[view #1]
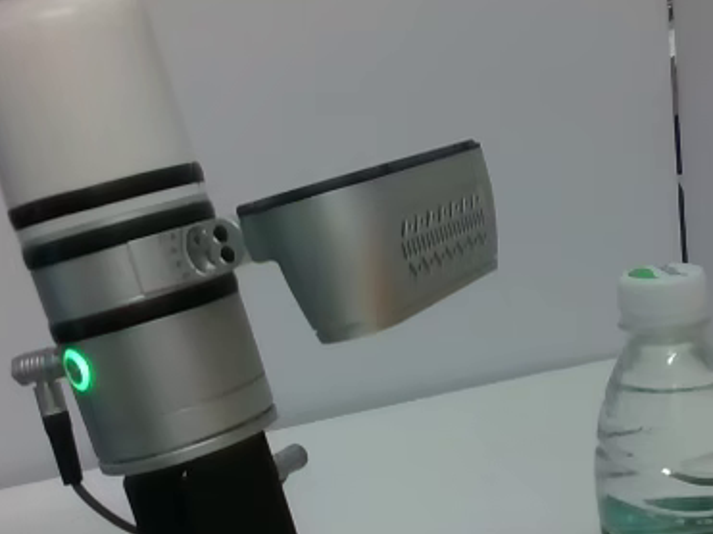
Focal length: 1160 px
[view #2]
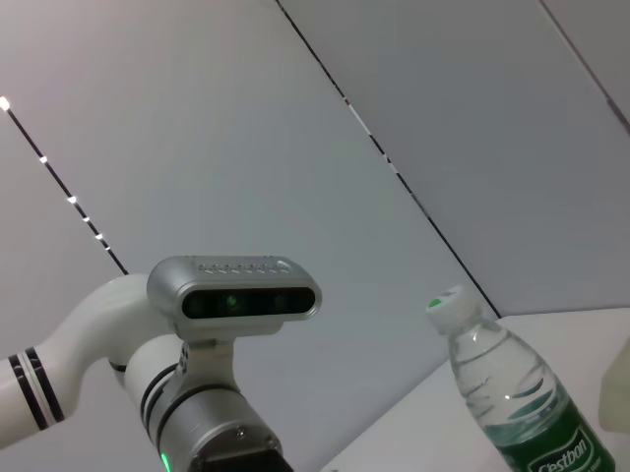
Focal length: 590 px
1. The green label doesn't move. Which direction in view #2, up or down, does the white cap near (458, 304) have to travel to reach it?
down
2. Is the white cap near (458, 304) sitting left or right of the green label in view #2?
left
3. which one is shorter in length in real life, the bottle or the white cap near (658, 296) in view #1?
the white cap
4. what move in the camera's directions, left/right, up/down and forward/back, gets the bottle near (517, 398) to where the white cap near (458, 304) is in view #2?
left: 3.5 cm / up: 5.8 cm / forward: 0.7 cm
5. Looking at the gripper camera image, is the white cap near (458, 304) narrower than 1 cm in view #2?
no
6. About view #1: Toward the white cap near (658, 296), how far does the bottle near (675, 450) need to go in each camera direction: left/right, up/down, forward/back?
left: 0.8 cm / up: 5.5 cm / back: 1.1 cm
